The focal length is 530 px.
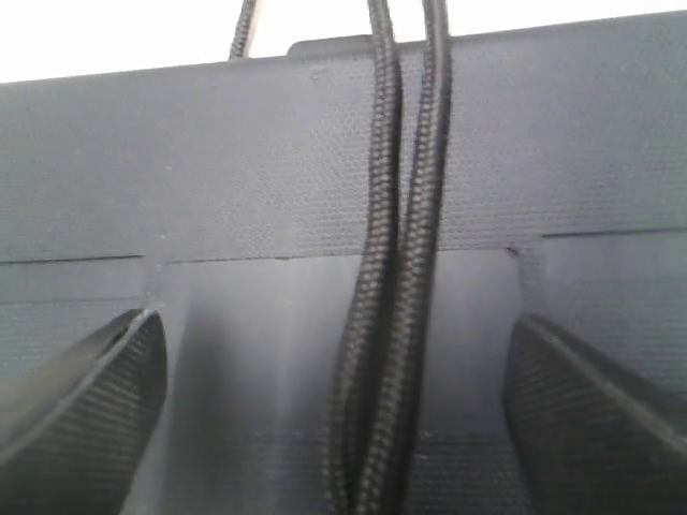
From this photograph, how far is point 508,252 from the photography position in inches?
5.31

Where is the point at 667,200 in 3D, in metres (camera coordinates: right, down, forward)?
(0.080, -0.008, 0.131)

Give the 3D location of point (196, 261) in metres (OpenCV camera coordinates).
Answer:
(-0.040, 0.008, 0.148)

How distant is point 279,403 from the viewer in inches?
5.27

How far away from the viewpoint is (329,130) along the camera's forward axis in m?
0.151

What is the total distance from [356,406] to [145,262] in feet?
0.238

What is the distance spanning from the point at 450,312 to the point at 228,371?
5.9cm

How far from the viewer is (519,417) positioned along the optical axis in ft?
0.375

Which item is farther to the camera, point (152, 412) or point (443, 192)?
point (443, 192)

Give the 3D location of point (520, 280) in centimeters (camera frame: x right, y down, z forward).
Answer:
(4.5, 1.2, 13.2)

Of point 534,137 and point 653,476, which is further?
point 534,137

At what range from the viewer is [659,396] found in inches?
3.22

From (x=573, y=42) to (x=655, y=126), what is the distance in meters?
0.031

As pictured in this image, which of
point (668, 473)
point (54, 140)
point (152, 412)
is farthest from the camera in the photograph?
point (54, 140)

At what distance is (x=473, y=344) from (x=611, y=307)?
0.109ft

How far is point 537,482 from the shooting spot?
4.28 inches

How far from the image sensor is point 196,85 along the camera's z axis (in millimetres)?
162

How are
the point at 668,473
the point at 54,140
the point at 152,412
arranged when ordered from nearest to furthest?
the point at 668,473
the point at 152,412
the point at 54,140

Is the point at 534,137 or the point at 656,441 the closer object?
the point at 656,441

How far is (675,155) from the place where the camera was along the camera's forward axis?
0.133 m

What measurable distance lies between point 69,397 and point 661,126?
0.144 metres

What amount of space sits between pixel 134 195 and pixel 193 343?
4.8cm

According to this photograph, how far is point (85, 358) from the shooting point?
0.299 feet
